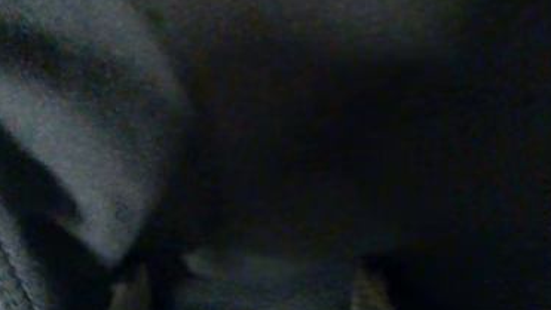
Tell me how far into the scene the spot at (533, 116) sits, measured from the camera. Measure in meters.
0.097
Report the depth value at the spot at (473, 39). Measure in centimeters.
9.2
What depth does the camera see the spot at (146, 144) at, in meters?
0.092
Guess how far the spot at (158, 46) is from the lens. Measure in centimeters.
8.9
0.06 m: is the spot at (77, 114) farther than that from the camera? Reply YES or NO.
YES.
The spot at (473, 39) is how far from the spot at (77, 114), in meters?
0.078
